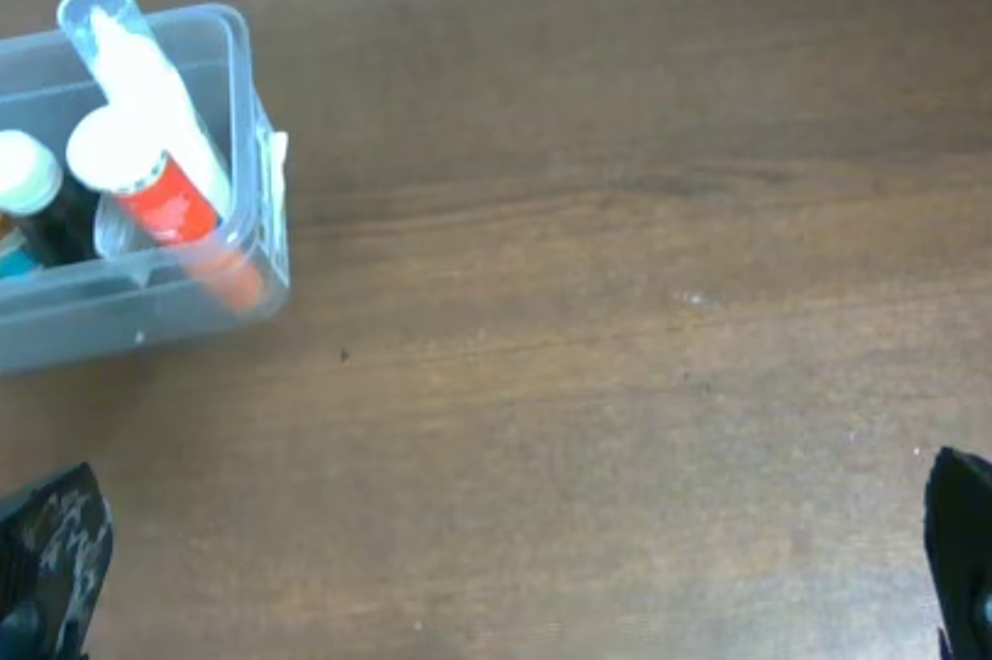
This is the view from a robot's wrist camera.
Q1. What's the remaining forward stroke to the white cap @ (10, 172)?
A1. 8.7 in.

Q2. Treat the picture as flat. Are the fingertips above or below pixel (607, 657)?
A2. Above.

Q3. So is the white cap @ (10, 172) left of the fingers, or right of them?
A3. Left.

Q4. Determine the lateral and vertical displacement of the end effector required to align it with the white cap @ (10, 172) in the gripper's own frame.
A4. 7.5 in left / 1.7 in down.

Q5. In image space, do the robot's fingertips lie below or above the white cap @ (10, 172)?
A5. Below.

